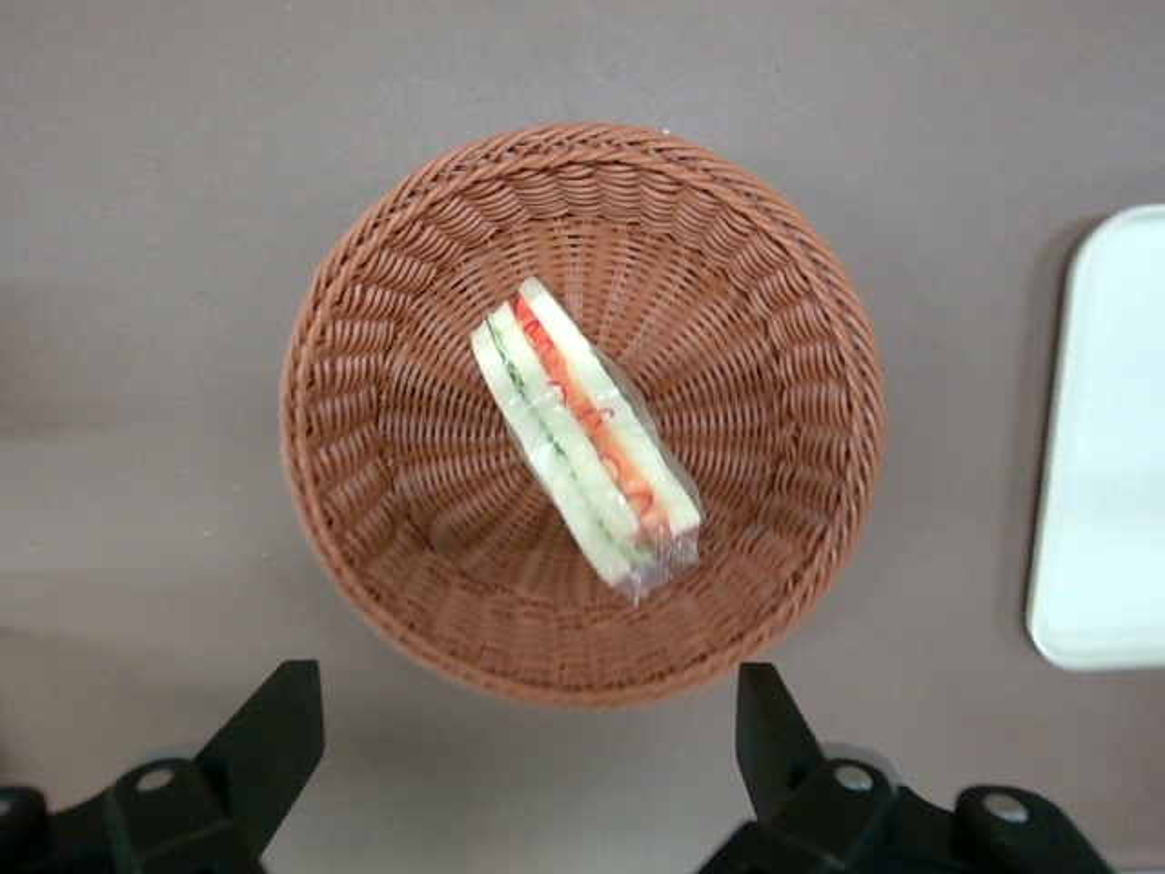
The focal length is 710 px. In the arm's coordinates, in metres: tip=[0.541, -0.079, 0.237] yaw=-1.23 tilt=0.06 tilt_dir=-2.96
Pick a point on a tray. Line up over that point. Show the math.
Tray: at (1102, 456)
Spot straight below the gripper: (558, 506)
Offset right in the image: about 0.307 m
Offset up in the image: about -0.011 m (as if seen from straight overhead; perspective puts the point's pixel above the landing spot)
Image right, in the arm's axes = (cos(yaw), sin(yaw)) = (cos(-1.23), sin(-1.23)) = (0.334, -0.942)
Image up, in the arm's axes = (-sin(yaw), cos(yaw)) = (0.942, 0.334)
Move = offset right * image right + offset up * image up = 0.307 * (0.334, -0.942) + (-0.011) * (0.942, 0.334) = (0.092, -0.293) m
Target = tip + move = (0.541, -0.079) + (0.092, -0.293) = (0.633, -0.372) m
Distance to move = sqrt(0.092^2 + (-0.293)^2) = 0.307 m
Lined up already (within 0.02 m)? 0.307 >= 0.02, so no
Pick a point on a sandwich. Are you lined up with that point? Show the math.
Sandwich: at (583, 456)
Spot straight below the gripper: (558, 506)
Offset right in the image: about 0.011 m
Offset up in the image: about 0.018 m
Image right, in the arm's axes = (cos(yaw), sin(yaw)) = (cos(-1.23), sin(-1.23)) = (0.334, -0.942)
Image up, in the arm's axes = (-sin(yaw), cos(yaw)) = (0.942, 0.334)
Move = offset right * image right + offset up * image up = 0.011 * (0.334, -0.942) + 0.018 * (0.942, 0.334) = (0.021, -0.004) m
Target = tip + move = (0.541, -0.079) + (0.021, -0.004) = (0.562, -0.083) m
Distance to move = sqrt(0.021^2 + (-0.004)^2) = 0.021 m
Lined up (within 0.02 m)? 0.021 >= 0.02, so no
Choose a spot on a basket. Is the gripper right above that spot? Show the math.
Basket: at (383, 474)
Spot straight below the gripper: (558, 506)
Offset right in the image: about -0.101 m
Offset up in the image: about -0.013 m (as if seen from straight overhead; perspective puts the point's pixel above the landing spot)
Image right, in the arm's axes = (cos(yaw), sin(yaw)) = (cos(-1.23), sin(-1.23)) = (0.334, -0.942)
Image up, in the arm's axes = (-sin(yaw), cos(yaw)) = (0.942, 0.334)
Move = offset right * image right + offset up * image up = -0.101 * (0.334, -0.942) + (-0.013) * (0.942, 0.334) = (-0.046, 0.091) m
Target = tip + move = (0.541, -0.079) + (-0.046, 0.091) = (0.495, 0.012) m
Distance to move = sqrt((-0.046)^2 + 0.091^2) = 0.102 m
Lined up (within 0.02 m)? 0.102 >= 0.02, so no
